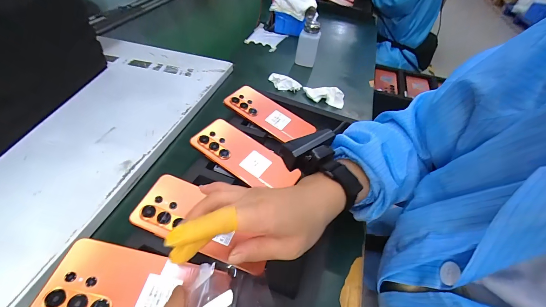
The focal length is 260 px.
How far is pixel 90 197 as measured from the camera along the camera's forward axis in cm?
34.5

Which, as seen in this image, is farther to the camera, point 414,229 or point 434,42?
point 434,42

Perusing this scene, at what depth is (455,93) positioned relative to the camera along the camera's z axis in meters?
0.26

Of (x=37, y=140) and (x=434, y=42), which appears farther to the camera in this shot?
(x=434, y=42)

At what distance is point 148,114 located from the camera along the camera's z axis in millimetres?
482

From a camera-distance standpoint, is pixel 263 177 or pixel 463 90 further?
pixel 263 177

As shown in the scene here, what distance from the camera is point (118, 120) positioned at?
455 mm

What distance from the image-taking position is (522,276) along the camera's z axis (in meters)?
0.18

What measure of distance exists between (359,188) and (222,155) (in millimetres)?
207

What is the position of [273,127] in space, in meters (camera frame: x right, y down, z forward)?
(0.000, -0.048, 0.471)

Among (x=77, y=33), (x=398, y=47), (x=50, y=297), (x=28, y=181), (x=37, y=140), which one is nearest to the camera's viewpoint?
(x=50, y=297)

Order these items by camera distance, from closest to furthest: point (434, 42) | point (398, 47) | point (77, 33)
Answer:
point (77, 33)
point (398, 47)
point (434, 42)

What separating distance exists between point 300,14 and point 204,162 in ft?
2.04

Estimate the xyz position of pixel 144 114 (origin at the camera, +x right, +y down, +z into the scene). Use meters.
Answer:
(-0.239, -0.072, 0.480)

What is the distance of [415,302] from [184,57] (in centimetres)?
63.9

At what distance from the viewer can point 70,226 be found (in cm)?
31.5

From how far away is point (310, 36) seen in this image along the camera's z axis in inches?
25.91

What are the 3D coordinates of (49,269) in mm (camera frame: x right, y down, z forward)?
(-240, 124, 279)

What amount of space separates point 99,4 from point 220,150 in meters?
1.48

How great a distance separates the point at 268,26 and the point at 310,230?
786 mm

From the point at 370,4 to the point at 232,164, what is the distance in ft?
4.07

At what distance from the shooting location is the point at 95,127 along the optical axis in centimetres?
43.7

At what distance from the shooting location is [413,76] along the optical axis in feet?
3.31
